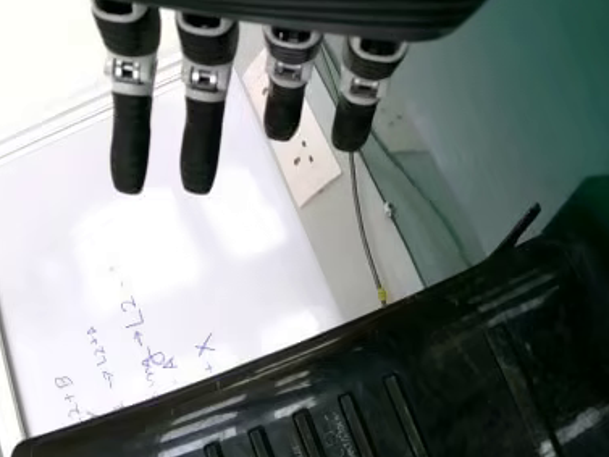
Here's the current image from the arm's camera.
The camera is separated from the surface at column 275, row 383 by 0.235 meters.
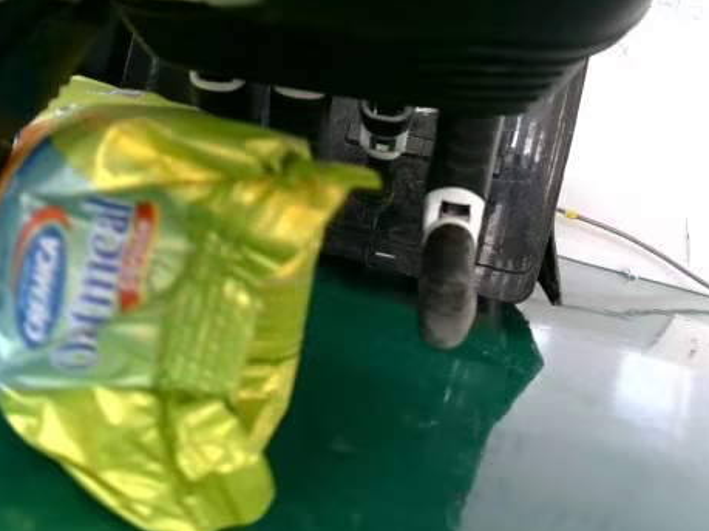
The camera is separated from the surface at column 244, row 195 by 0.067 meters.
